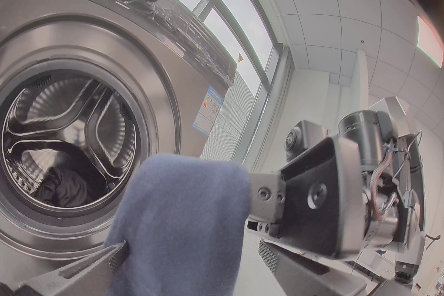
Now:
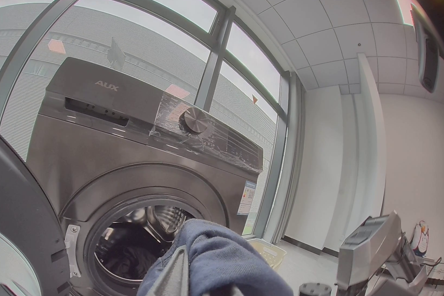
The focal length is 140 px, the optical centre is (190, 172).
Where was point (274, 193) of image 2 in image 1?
[243, 158]
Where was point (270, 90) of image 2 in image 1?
[258, 54]
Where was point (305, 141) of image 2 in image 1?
[282, 115]
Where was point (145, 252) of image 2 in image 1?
[75, 176]
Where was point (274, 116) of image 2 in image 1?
[256, 84]
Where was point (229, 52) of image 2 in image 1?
[223, 2]
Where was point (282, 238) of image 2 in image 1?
hidden
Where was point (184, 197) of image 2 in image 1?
[117, 70]
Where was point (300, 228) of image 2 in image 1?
hidden
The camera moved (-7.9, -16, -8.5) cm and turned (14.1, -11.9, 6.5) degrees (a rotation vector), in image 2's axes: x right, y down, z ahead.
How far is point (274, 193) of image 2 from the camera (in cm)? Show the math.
In image 1: (243, 158)
Lens distortion: too large to triangulate
Depth ≈ 184.5 cm
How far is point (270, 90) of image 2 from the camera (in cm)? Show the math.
In image 1: (258, 54)
Lens distortion: too large to triangulate
Depth ≈ 178.4 cm
